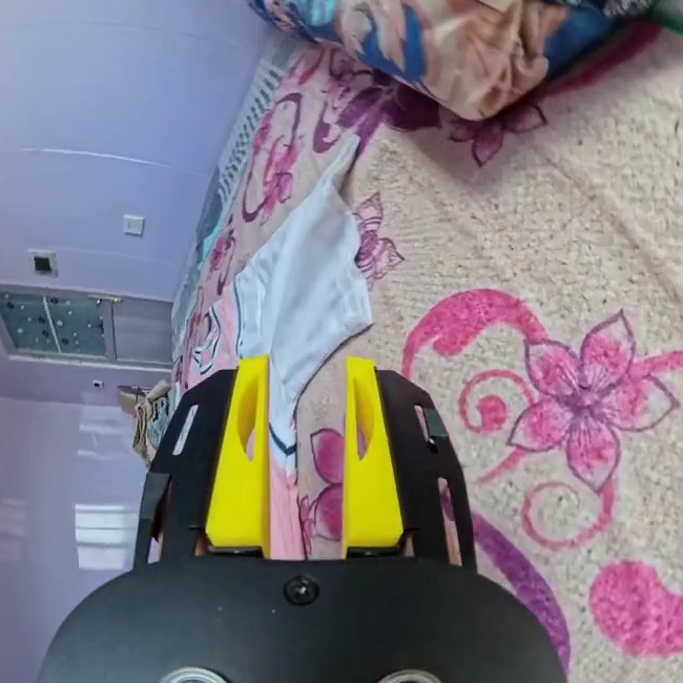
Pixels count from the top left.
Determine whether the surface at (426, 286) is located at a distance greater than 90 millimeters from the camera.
Yes.
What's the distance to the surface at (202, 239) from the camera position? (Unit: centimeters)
114.5
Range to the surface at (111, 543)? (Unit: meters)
1.932
